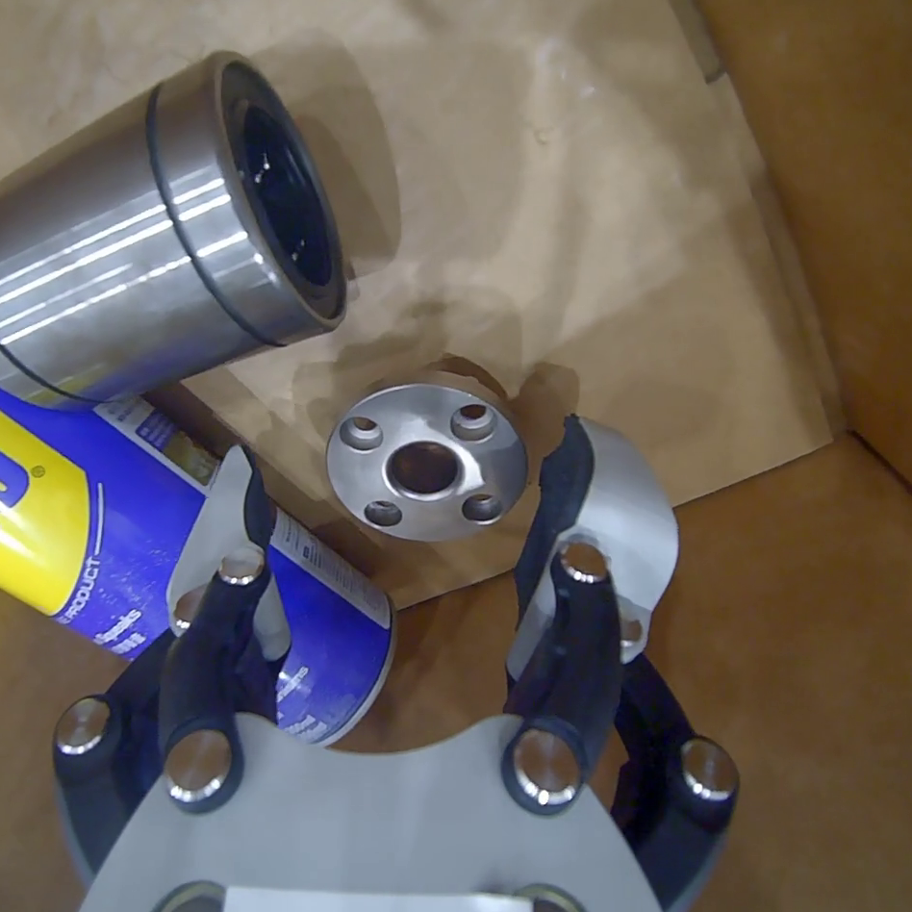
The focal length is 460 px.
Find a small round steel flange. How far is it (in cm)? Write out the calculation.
Location: (425, 462)
Endpoints: (343, 503), (509, 420)
Span in the image = sqrt((509 - 343)^2 + (503 - 420)^2) = 186 px
Actual span ≈ 5.5 cm
Distance = focal length * actual span / span in the image = 460 * 5.5 / 186 = 13.6 cm
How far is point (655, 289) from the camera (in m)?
0.118
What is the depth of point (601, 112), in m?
0.098
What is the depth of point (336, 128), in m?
0.104
